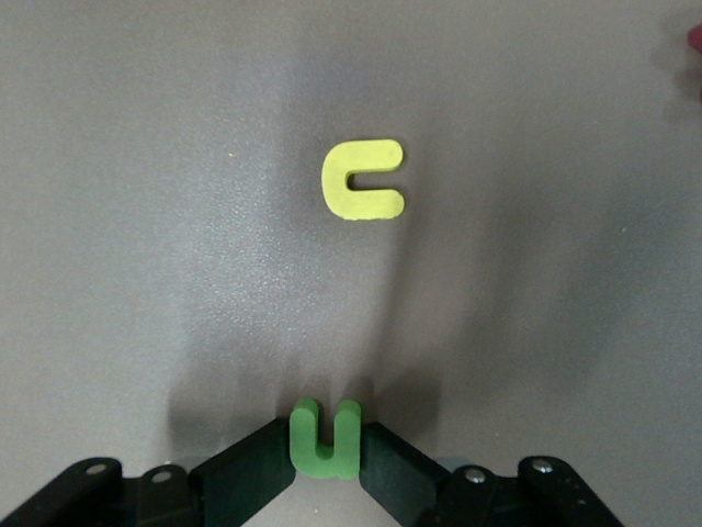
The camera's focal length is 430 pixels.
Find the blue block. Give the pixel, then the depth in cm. I can't tell, because I don't see any blue block.
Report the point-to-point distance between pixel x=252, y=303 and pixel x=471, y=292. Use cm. About 7.1 centimetres.
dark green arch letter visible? Yep.
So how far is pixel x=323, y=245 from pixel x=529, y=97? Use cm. About 7.8 centimetres.
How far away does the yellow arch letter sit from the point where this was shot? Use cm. About 12.8 centimetres.
